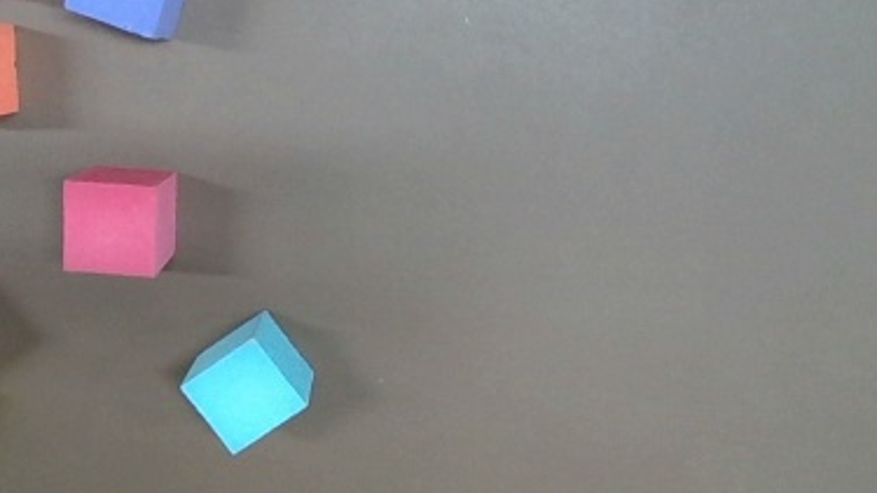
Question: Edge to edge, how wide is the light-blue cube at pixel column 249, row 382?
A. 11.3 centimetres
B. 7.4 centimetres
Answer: B.

